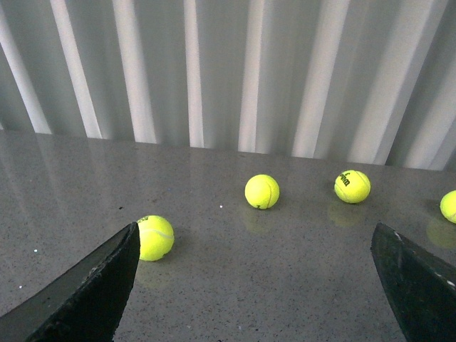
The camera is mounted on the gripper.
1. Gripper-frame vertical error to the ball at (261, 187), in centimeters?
21.3 cm down.
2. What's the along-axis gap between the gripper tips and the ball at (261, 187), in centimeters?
36.9 cm.
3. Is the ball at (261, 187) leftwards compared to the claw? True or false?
False.
